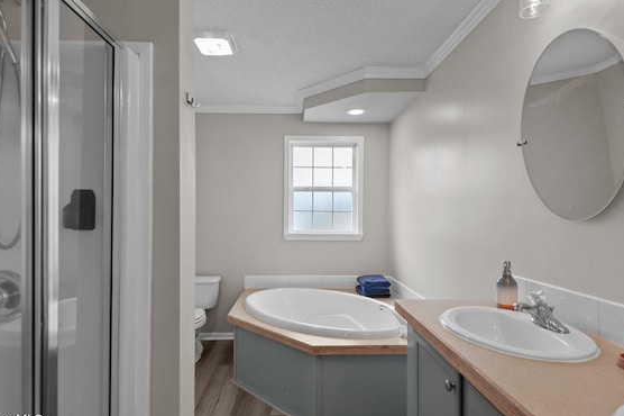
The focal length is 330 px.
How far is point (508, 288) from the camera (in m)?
1.44
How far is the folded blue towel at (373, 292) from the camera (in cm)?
325.8
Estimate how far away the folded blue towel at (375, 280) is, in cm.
329.3
